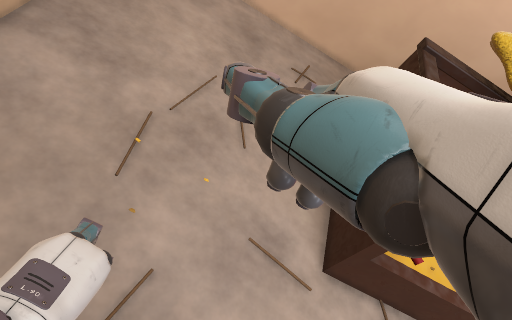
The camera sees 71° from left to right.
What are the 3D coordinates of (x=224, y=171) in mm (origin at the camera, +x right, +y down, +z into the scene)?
(-110, 40, 1257)

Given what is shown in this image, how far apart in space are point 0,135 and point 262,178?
2.652 feet

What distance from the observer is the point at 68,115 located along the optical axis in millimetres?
1100

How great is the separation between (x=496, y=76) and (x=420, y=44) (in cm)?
83.2

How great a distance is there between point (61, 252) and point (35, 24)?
4.051 feet

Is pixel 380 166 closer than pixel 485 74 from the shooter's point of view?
Yes

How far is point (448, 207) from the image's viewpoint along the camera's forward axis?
7.6cm

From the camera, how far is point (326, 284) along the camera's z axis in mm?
1192

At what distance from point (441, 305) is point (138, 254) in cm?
97.4

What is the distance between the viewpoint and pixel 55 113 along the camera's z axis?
108.4cm

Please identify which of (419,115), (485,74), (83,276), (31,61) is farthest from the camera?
(485,74)

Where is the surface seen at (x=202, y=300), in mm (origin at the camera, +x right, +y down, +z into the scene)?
(-146, 384, 979)

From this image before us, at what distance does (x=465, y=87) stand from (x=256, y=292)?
44.39 inches

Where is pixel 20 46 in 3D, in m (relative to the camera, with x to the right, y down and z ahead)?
(-0.760, -0.366, 1.157)

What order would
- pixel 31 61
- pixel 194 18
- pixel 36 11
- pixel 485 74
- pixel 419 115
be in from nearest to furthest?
pixel 419 115 < pixel 31 61 < pixel 36 11 < pixel 194 18 < pixel 485 74

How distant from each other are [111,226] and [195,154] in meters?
0.379

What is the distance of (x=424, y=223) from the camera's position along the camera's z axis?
0.085 metres

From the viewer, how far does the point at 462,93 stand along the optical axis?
0.099 m

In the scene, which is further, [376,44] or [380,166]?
[376,44]

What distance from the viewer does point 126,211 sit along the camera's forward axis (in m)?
1.018

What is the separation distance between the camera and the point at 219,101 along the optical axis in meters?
1.440

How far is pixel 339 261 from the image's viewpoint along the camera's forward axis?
3.762ft

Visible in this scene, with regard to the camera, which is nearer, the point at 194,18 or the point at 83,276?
the point at 83,276
